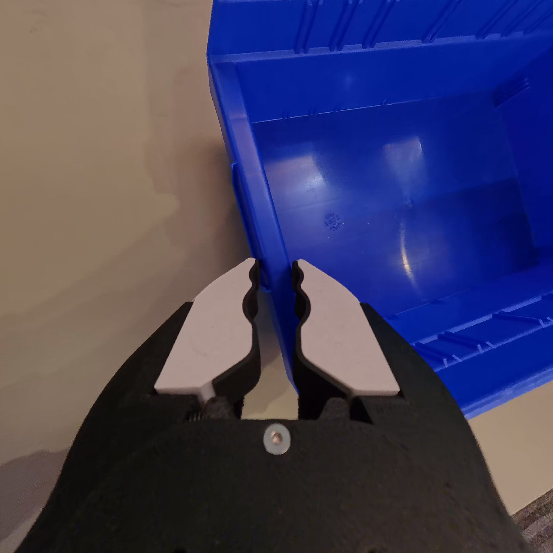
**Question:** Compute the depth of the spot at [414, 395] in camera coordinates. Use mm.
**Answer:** Depth: 63 mm.

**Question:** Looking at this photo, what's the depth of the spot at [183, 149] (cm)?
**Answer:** About 17.7 cm.

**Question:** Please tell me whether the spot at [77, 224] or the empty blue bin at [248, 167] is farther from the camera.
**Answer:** That would be the spot at [77, 224].

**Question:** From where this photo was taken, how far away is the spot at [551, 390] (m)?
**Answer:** Roughly 0.235 m from the viewpoint.

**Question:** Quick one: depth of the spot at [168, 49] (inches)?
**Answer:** It's roughly 7.0 in from the lens.

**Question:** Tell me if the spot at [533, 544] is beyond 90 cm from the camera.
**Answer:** Yes.

